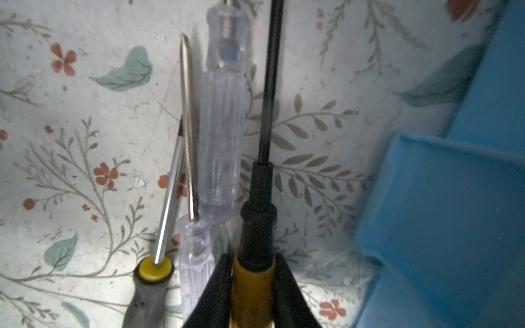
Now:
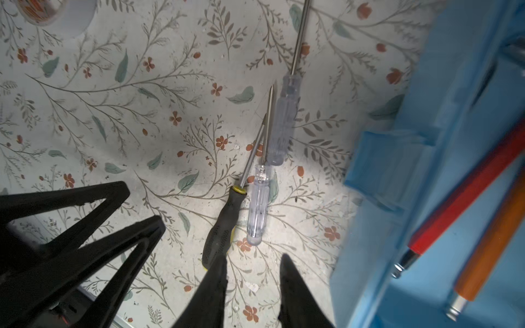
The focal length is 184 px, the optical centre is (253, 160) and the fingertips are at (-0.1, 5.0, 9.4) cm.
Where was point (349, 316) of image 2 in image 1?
out of view
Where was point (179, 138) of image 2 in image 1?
[16, 174]
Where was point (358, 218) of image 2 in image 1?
[377, 288]
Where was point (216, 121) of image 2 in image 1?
[84, 134]
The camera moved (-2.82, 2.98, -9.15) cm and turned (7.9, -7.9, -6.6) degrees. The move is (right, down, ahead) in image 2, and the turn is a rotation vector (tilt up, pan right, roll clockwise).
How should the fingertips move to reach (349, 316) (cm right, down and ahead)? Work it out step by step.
Match in image 1: out of view, so can't triangulate
Depth: about 11.1 cm
Right of the camera: about 5.8 cm
Down from the camera: about 8.9 cm
From the fingertips = (right, down, depth) - fingertips = (5.8, 8.9, 11.1) - (-0.1, 5.0, 9.4) = (5.9, 3.9, 1.7) cm
Between the fingers? no
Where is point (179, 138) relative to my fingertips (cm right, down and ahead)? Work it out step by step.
Match in image 1: (16, 174)
Lens distortion: small
Corrected for the turn = (16, 174) rotated by (-7.9, 7.9, 6.6) degrees = (71, 173)
Parallax in x = 71 - 179 = -108 px
Pixels from centre = 71 - 253 = -182 px
Depth = (focal length * move right - pixels from centre * move ahead) / parallax = (184 * (-2.82) - (-182) * (-9.15)) / (-108) = (-518.88 - 1665.3) / (-108) = -2184.18 / (-108) = 20.2 cm
Right of the camera: about -8.1 cm
Down from the camera: about -2.2 cm
From the fingertips = (right, down, depth) - fingertips = (-8.1, -2.2, 20.2) - (-0.1, 5.0, 9.4) = (-8.0, -7.2, 10.8) cm
Between the fingers? no
